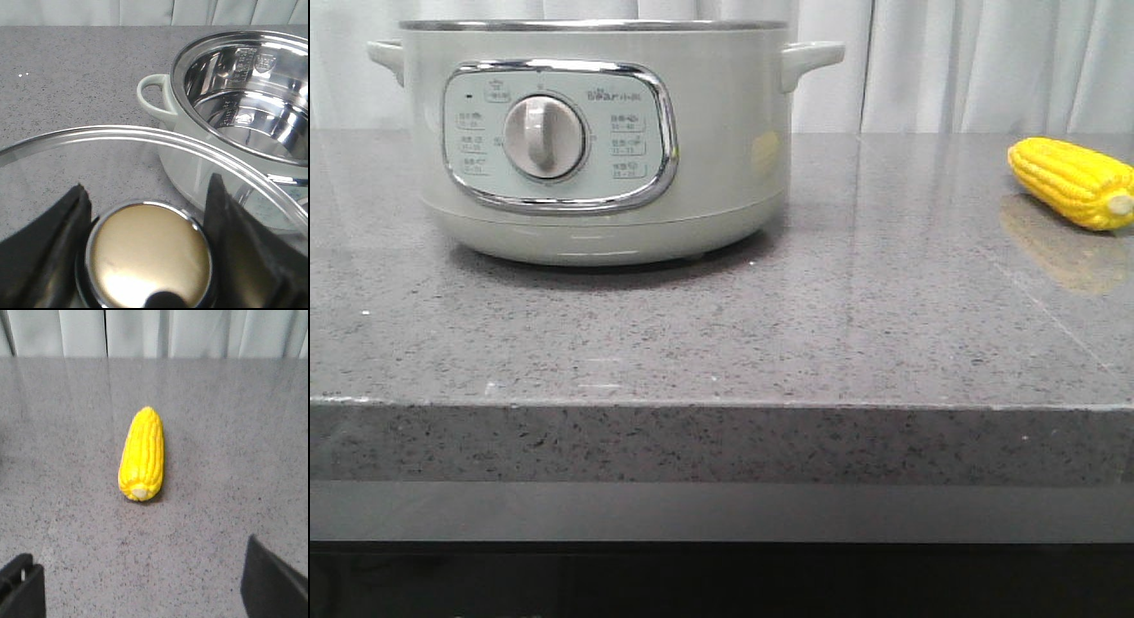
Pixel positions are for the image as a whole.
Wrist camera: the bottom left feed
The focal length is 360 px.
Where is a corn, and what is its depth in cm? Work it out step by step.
Pixel: (143, 453)
Opposite edges: (122, 453), (164, 455)
Size in pixels = √((164 - 122)² + (455 - 453)²) = 42 px
Physical size ≈ 5.1 cm
Distance = focal length × physical size / size in pixels = 360 × 5.1 / 42 = 43.7 cm
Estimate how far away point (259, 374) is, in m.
0.67
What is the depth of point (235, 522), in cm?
39.4
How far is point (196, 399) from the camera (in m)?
0.60
